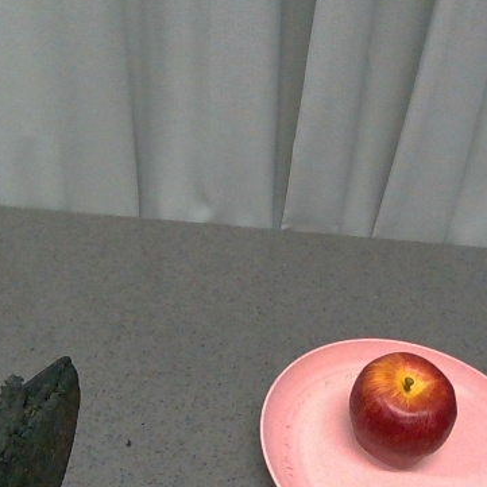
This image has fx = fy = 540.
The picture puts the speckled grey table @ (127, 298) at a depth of 59.8 centimeters.
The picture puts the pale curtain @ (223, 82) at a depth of 64.9 centimeters.
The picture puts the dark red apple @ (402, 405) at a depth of 39.1 centimeters.
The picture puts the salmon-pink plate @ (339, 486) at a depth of 40.5 centimeters.
